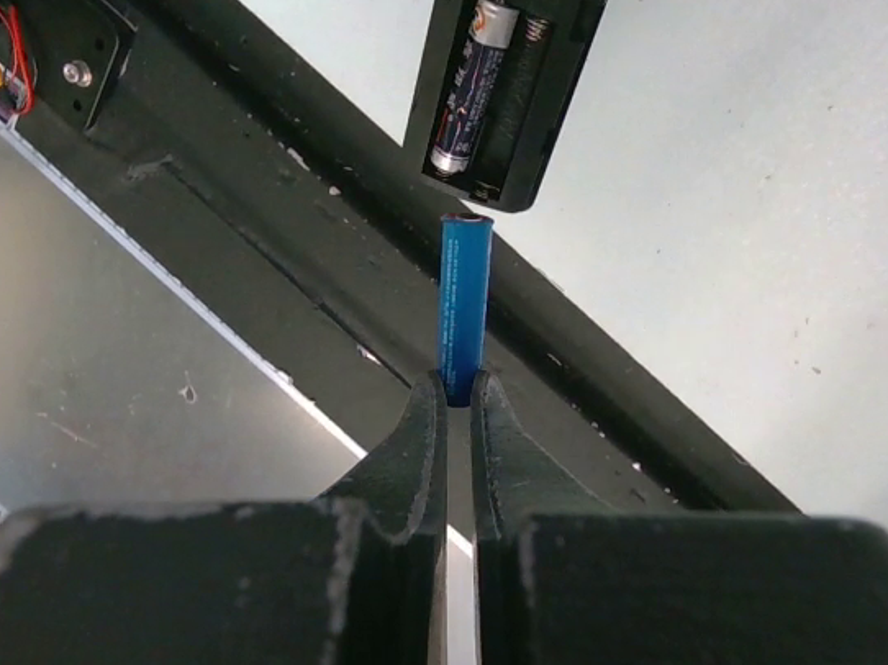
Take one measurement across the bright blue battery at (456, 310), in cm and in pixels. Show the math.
Real span ≈ 1.1 cm
Edge pixels: (437, 310), (485, 312)
Span in pixels = sqrt((485 - 437)^2 + (312 - 310)^2) = 48 px
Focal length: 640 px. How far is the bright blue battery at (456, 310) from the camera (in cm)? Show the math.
Depth = focal length * real span / span in pixels = 640 * 1.1 / 48 = 14.7 cm
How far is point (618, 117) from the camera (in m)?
0.274
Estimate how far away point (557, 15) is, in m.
0.146
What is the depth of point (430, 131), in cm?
16.7
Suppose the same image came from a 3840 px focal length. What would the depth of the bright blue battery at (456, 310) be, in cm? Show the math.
Depth = focal length * real span / span in pixels = 3840 * 1.1 / 48 = 88.0 cm
